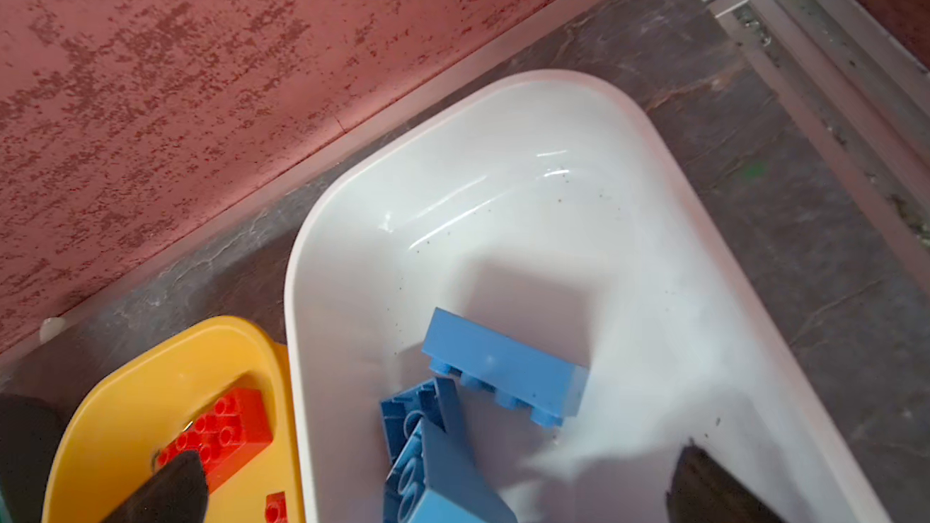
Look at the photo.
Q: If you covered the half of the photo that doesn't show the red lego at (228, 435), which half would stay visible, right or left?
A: Left
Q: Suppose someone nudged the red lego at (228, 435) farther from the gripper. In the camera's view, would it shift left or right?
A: Left
